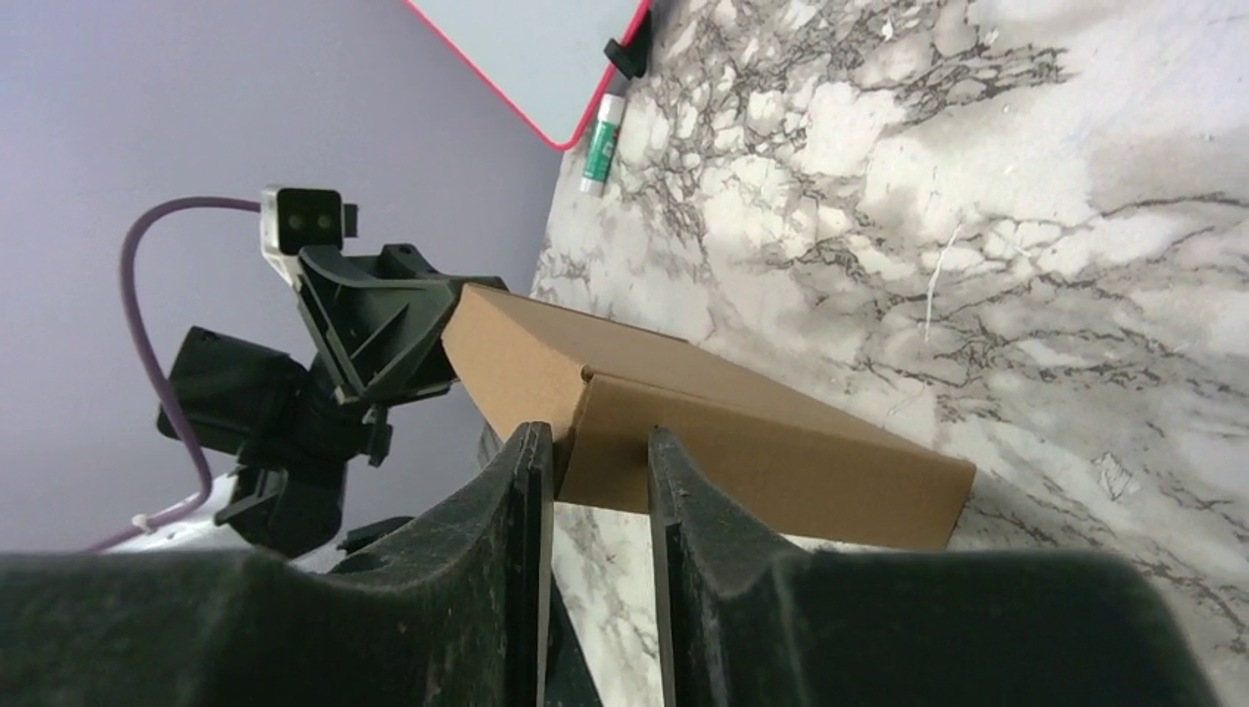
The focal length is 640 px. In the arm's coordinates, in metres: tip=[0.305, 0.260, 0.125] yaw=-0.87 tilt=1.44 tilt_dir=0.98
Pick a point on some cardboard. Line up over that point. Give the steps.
Cardboard: pixel (829, 477)
Spot straight below the gripper: (737, 454)
Offset right in the image ≈ 0.001 m
Offset up in the image ≈ -0.003 m
Image right, in the arm's axes = (cos(yaw), sin(yaw)) = (cos(-0.87), sin(-0.87)) = (0.645, -0.764)
Image up, in the arm's axes = (-sin(yaw), cos(yaw)) = (0.764, 0.645)
Move = offset right × image right + offset up × image up = 0.001 × (0.645, -0.764) + (-0.003) × (0.764, 0.645) = (-0.002, -0.003) m
Goal = tip + move = (0.305, 0.260) + (-0.002, -0.003) = (0.303, 0.257) m
Length of the move = √((-0.002)² + (-0.003)²) = 0.004 m
Lined up before the move (within 0.02 m)? 0.004 < 0.02, so yes
